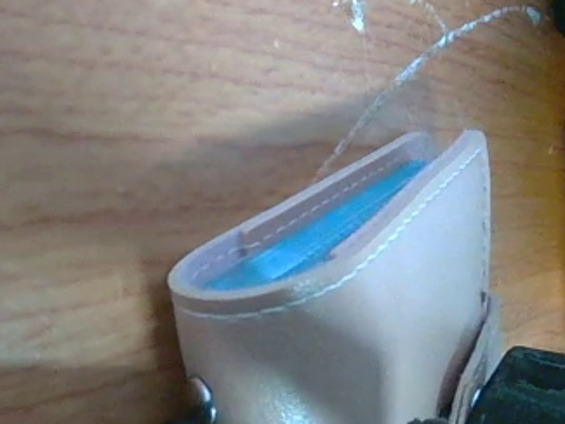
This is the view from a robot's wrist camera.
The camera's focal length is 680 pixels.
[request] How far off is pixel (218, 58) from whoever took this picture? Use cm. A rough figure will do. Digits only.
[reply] 9
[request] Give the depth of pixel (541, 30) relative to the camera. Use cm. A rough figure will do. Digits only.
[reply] 19
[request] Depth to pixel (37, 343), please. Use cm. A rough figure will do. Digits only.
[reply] 8
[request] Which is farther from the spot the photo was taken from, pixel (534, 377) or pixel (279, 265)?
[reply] pixel (534, 377)
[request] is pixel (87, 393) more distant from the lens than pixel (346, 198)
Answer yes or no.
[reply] No
